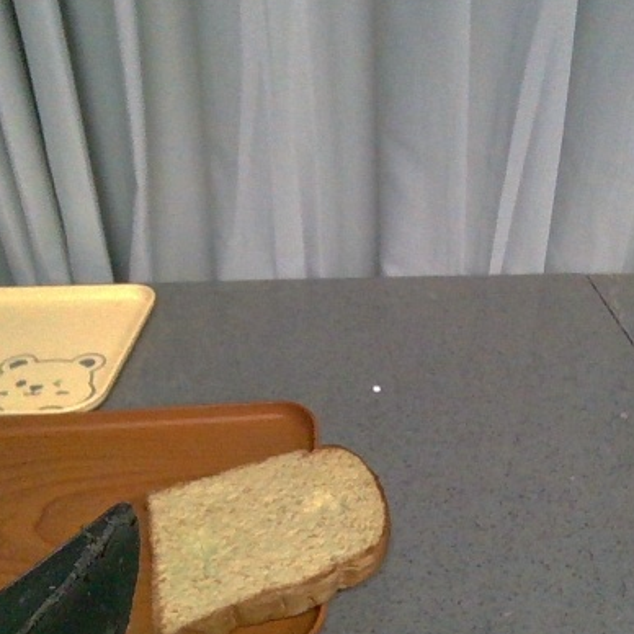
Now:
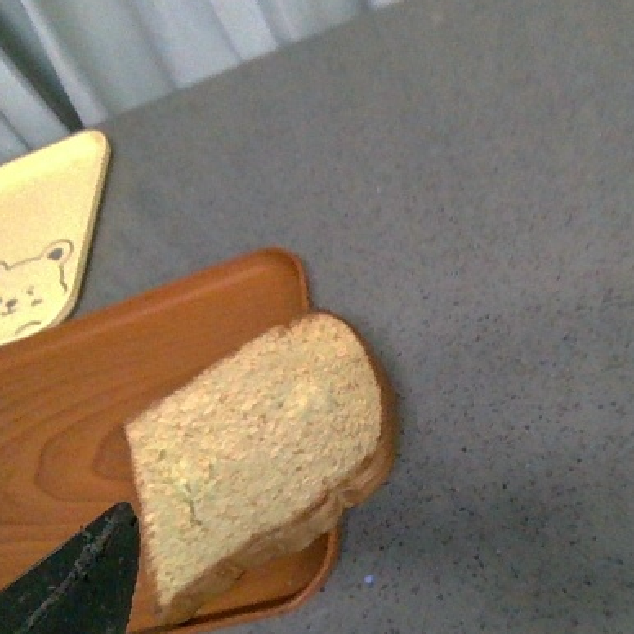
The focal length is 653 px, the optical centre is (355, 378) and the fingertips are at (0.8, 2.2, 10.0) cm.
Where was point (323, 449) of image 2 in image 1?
[333, 537]
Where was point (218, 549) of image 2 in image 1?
[228, 597]
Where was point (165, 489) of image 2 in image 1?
[182, 547]
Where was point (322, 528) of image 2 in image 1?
[319, 598]
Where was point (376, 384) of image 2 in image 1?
[381, 501]
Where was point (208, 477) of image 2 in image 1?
[225, 544]
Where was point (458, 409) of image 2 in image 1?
[427, 544]
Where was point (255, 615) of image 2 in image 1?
out of view
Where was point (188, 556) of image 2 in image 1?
[198, 599]
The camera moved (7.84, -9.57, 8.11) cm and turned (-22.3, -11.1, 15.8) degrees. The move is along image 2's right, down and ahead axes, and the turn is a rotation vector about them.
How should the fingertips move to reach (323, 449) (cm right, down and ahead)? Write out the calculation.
Match in image 1: (333, 537)
Lens distortion: small
Corrected for the turn = (333, 537) rotated by (22.3, 11.1, -15.8) degrees = (469, 264)
Shift in y = 264 − 449 = -185 px
Pixels from centre = 264 − 378 = -114 px
Depth = (focal length × move down − pixels from centre × move ahead) ÷ shift = (653 × (-9.57) − (-114) × 8.11) ÷ (-185) = (-6249.21 − (-924.54)) ÷ (-185) = -5324.67 ÷ (-185) = 28.8 cm
Right of the camera = (x − centre x) × depth ÷ focal length = (323 − 355) × 28.8 ÷ 653 = -1.4 cm
Down from the camera = (y − centre y) × depth ÷ focal length = (449 − 378) × 28.8 ÷ 653 = 3.1 cm
From the fingertips = (right, down, depth) − fingertips = (-1.4, 3.1, 28.8) − (0.8, 2.2, 10.0) = (-2.2, 0.9, 18.8) cm
Between the fingers? no
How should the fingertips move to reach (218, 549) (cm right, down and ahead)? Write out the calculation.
Match in image 1: (228, 597)
Lens distortion: small
Corrected for the turn = (228, 597) rotated by (22.3, 11.1, -15.8) degrees = (385, 344)
Shift in y = 344 − 549 = -205 px
Pixels from centre = 344 − 378 = -34 px
Depth = (focal length × move down − pixels from centre × move ahead) ÷ shift = (653 × (-9.57) − (-34) × 8.11) ÷ (-205) = (-6249.21 − (-275.74)) ÷ (-205) = -5973.47 ÷ (-205) = 29.1 cm
Right of the camera = (x − centre x) × depth ÷ focal length = (218 − 355) × 29.1 ÷ 653 = -6.1 cm
Down from the camera = (y − centre y) × depth ÷ focal length = (549 − 378) × 29.1 ÷ 653 = 7.6 cm
From the fingertips = (right, down, depth) − fingertips = (-6.1, 7.6, 29.1) − (0.8, 2.2, 10.0) = (-6.9, 5.4, 19.1) cm
Between the fingers? no
